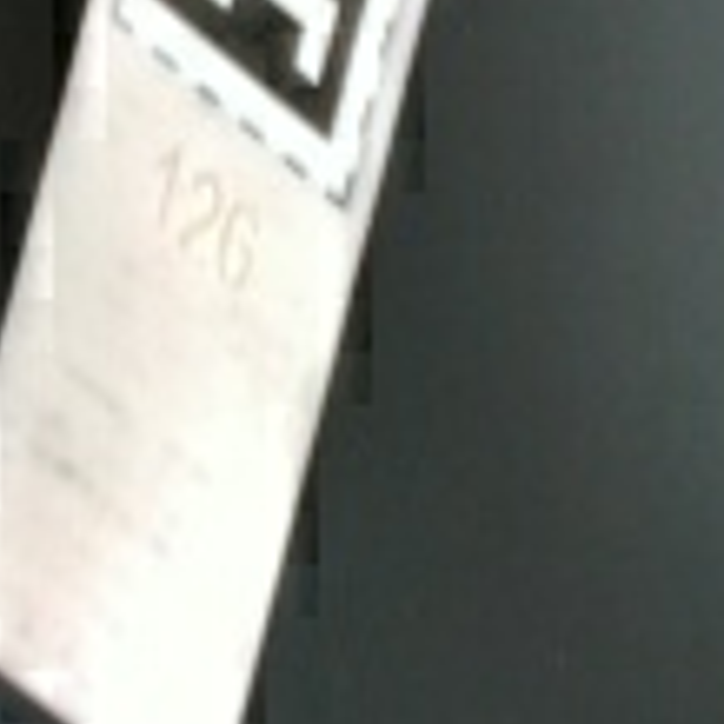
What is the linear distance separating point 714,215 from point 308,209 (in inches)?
2.50

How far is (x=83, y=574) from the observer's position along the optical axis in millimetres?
102

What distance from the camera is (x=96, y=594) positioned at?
102mm

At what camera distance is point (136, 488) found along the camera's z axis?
0.102m

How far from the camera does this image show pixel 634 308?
0.140 metres

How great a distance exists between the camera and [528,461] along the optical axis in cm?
13.9

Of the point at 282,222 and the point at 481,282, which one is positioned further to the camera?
the point at 481,282

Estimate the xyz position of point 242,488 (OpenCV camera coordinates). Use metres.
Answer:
(-0.012, 0.007, 0.103)

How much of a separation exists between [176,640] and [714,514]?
0.247 ft

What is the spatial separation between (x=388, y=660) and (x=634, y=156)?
49mm

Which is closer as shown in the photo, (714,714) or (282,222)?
(282,222)

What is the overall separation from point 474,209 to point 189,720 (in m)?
0.056

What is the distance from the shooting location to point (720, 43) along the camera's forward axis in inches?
5.57

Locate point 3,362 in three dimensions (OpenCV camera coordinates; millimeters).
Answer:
(-35, 0, 100)

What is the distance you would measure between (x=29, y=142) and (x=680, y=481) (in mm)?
88

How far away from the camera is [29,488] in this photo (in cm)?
10.1

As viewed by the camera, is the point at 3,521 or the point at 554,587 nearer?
the point at 3,521

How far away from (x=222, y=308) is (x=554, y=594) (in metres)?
0.057

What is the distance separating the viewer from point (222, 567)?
10.3cm

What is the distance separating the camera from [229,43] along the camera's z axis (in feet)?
0.339

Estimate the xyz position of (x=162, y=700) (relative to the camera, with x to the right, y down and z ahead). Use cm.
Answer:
(-2.0, 1.9, 10.2)
